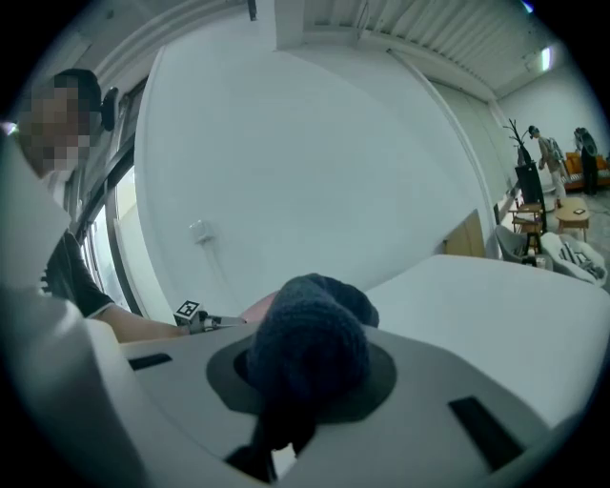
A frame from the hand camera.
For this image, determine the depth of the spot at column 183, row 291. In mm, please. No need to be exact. About 553 mm
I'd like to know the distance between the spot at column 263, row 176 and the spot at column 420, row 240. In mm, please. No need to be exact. About 826 mm
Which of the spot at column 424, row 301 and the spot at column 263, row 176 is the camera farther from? The spot at column 263, row 176
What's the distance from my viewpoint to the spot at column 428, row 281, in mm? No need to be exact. About 359 mm
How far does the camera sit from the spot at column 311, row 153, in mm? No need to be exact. About 579 mm
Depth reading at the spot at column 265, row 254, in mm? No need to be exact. About 584 mm
